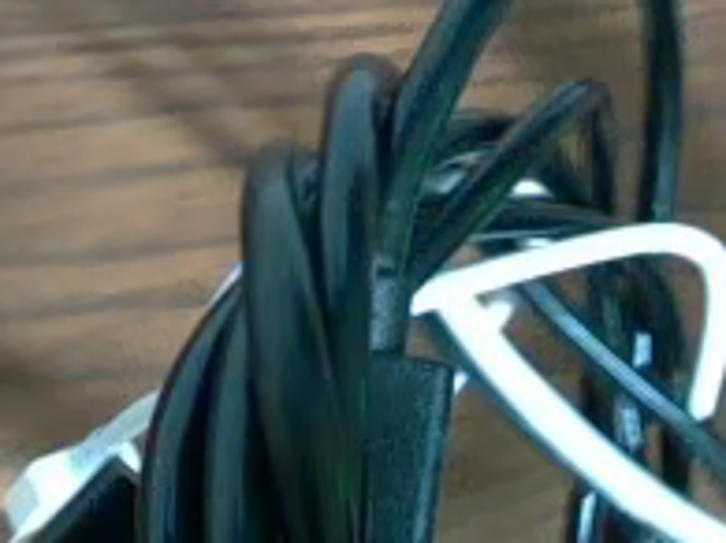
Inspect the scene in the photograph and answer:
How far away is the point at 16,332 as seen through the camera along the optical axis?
0.721 ft

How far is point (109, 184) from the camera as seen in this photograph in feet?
0.771

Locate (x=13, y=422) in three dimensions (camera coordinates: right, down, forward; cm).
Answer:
(-6.4, 2.7, 21.6)

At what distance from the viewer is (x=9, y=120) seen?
0.748 feet

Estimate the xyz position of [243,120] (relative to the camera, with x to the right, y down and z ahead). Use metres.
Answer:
(-0.025, -0.031, 0.252)

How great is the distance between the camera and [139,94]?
0.794 ft

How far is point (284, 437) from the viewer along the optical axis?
8.6 centimetres

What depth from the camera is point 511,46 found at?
28.9cm

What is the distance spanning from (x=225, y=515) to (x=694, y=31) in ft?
0.866

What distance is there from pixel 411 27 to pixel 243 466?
8.01 inches

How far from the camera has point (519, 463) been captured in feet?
0.869

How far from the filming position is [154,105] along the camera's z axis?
0.797 feet

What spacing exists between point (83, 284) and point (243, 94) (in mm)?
54

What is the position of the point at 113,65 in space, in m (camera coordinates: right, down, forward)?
(-0.050, -0.041, 0.241)

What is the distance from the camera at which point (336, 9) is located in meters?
0.268
